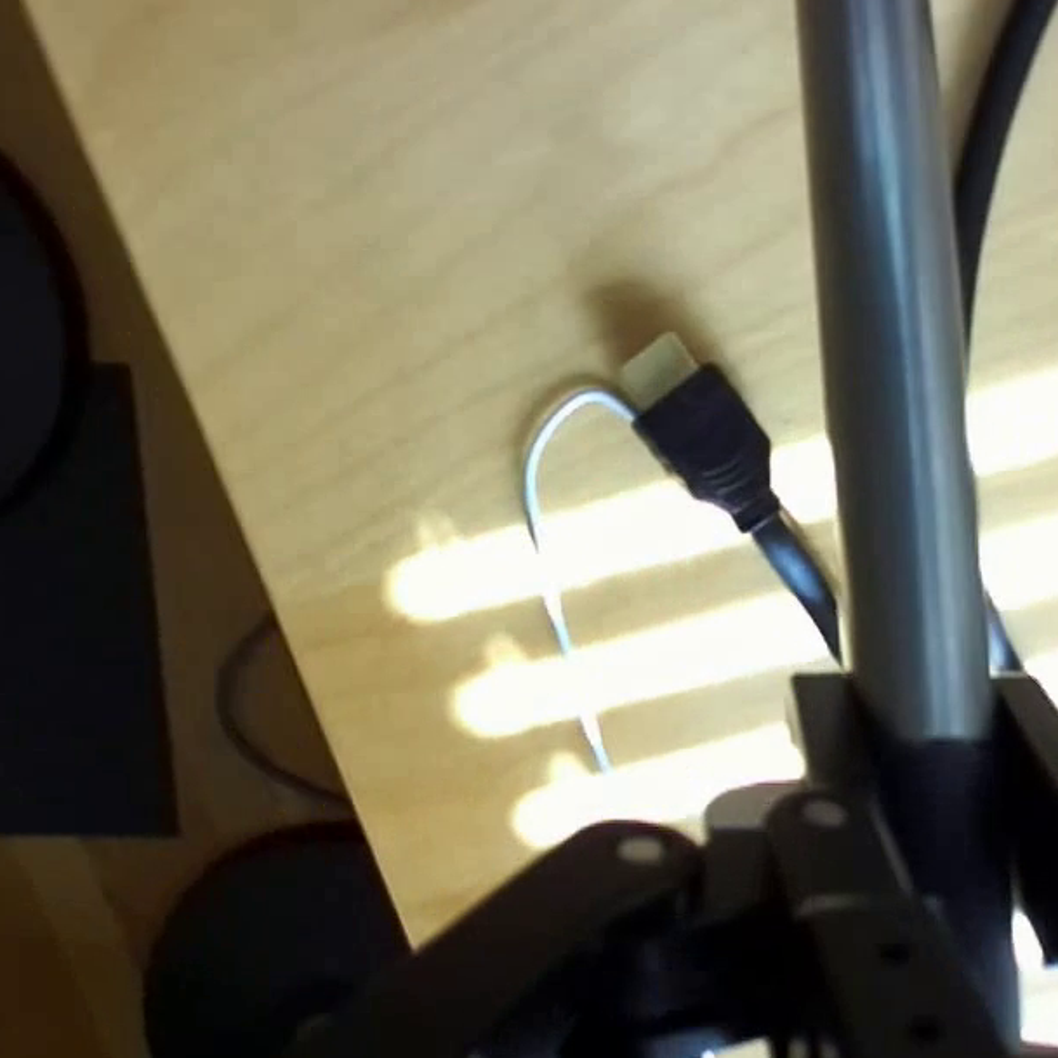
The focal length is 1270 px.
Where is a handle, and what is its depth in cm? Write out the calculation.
Pixel: (890, 320)
Edges: (823, 360), (963, 350)
Size in the image = √((963 − 823)² + (360 − 350)²) = 140 px
Real size ≈ 1.6 cm
Depth = focal length × real size / size in the image = 1270 × 1.6 / 140 = 14.5 cm
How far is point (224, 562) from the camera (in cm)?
103.7
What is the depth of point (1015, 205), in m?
0.24
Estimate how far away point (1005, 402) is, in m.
0.25
